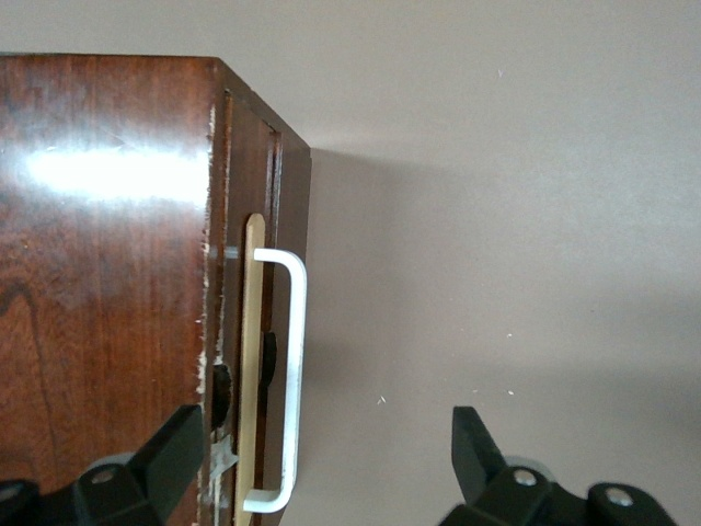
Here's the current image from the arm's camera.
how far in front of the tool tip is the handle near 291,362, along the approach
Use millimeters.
approximately 95 millimeters
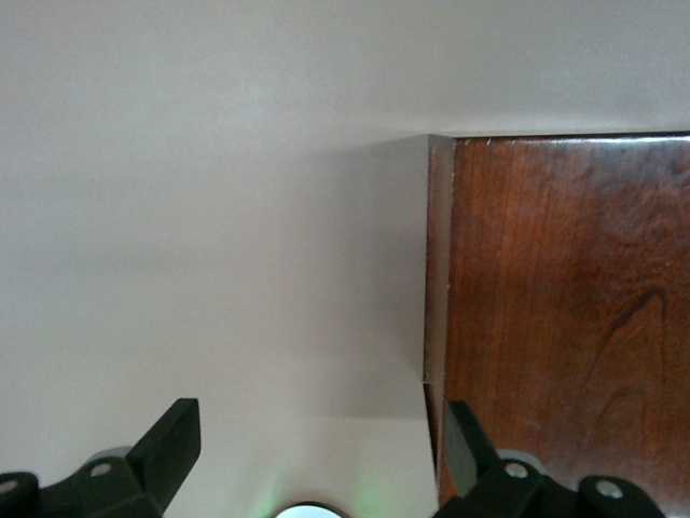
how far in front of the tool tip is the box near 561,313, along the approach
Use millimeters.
approximately 168 millimeters
